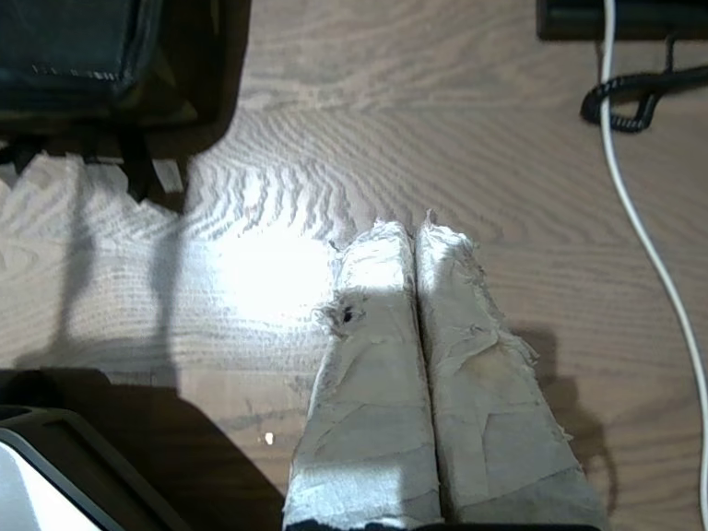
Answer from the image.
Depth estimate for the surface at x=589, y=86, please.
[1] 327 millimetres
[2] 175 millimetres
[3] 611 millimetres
[3] 611 millimetres
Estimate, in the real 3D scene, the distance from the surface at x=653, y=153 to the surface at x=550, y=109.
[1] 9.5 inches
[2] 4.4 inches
[2] 4.4 inches
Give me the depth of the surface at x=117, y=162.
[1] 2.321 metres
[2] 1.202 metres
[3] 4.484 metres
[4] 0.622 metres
[4] 0.622 metres
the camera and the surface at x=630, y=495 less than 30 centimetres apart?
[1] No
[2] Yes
[1] No
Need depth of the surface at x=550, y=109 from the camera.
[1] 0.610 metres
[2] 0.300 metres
[1] 0.610 metres
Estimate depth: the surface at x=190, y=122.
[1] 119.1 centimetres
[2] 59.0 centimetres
[2] 59.0 centimetres
